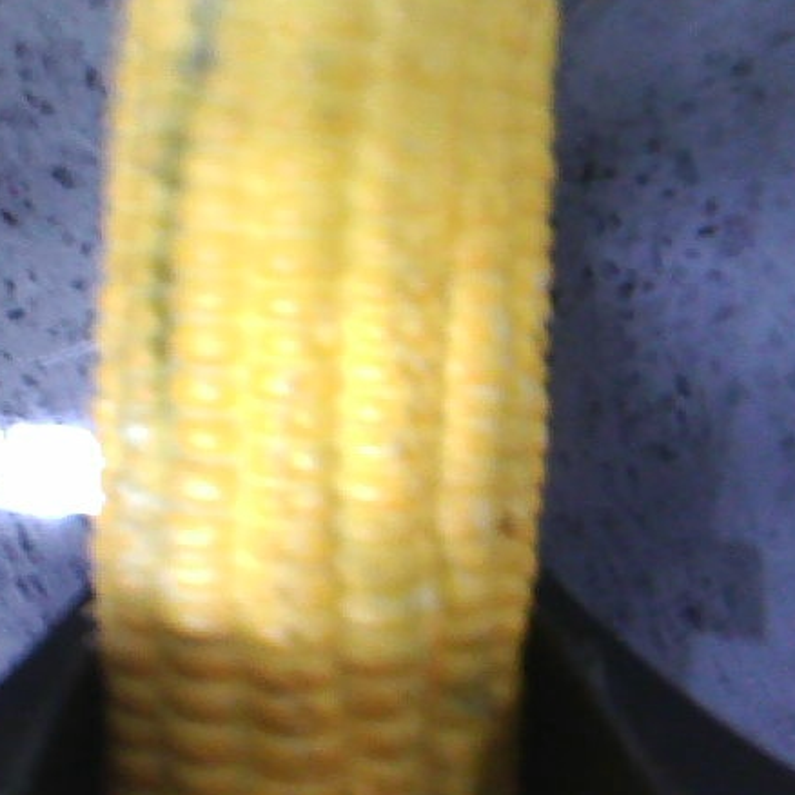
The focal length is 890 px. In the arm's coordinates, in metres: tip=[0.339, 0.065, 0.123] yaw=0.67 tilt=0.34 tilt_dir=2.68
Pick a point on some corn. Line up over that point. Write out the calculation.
Corn: pixel (323, 304)
Where the gripper would land: (306, 636)
Offset right in the image ≈ 0.008 m
Offset up in the image ≈ 0.042 m
Image right, in the arm's axes = (cos(yaw), sin(yaw)) = (cos(0.67), sin(0.67)) = (0.784, 0.621)
Image up, in the arm's axes = (-sin(yaw), cos(yaw)) = (-0.621, 0.784)
Move = offset right · image right + offset up · image up = 0.008 · (0.784, 0.621) + 0.042 · (-0.621, 0.784) = (-0.020, 0.038) m
Goal = tip + move = (0.339, 0.065) + (-0.020, 0.038) = (0.319, 0.103) m
Distance to move = √((-0.020)² + 0.038²) = 0.043 m
Already lined up (within 0.02 m)? 0.043 ≥ 0.02, so no
